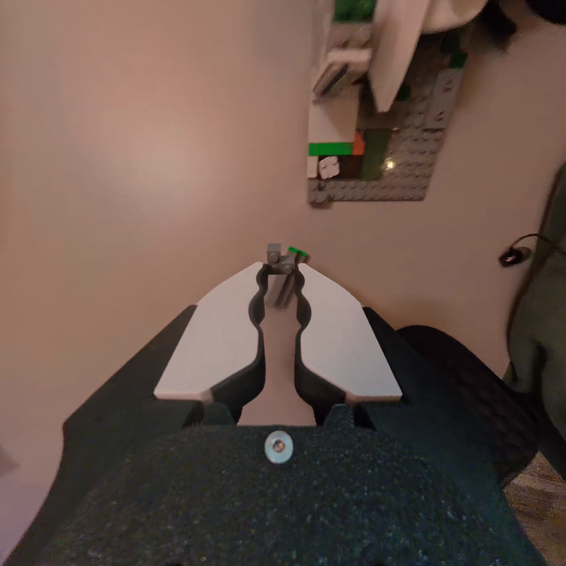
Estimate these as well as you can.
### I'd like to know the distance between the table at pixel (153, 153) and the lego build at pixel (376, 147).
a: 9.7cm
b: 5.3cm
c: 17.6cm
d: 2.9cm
c

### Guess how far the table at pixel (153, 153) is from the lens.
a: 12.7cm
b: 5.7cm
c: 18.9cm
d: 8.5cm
c

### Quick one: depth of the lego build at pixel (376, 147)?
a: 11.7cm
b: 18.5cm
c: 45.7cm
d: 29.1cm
b

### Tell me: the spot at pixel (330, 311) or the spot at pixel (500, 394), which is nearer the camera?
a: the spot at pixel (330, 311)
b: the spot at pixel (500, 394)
a

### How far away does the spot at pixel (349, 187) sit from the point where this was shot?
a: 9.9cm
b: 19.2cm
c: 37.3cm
b

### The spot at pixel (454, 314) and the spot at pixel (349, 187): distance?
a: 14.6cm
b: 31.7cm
a

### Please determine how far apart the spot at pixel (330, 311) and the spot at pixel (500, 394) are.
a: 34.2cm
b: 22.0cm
b

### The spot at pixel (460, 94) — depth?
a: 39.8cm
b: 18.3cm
b

